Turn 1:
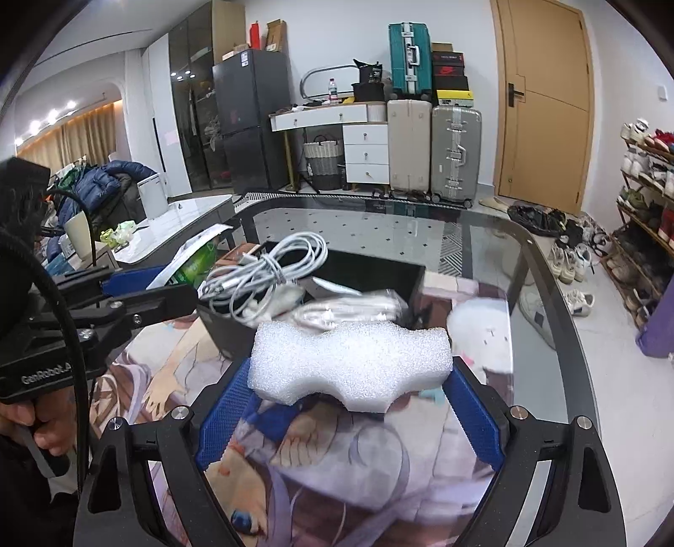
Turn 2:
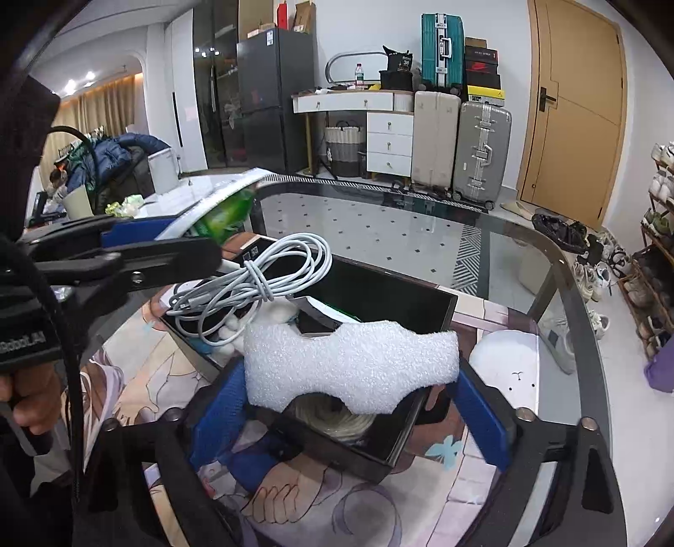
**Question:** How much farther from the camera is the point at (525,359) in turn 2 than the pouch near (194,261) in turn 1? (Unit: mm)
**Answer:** 77 mm.

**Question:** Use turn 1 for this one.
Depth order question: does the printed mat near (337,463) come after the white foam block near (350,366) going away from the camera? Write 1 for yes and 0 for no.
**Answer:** 1

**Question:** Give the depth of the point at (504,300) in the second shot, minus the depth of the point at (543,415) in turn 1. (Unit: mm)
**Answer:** 706 mm.

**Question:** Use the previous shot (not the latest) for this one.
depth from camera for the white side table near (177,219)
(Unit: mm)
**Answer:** 931 mm.

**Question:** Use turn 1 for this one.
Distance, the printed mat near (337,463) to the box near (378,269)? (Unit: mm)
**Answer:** 174 mm.

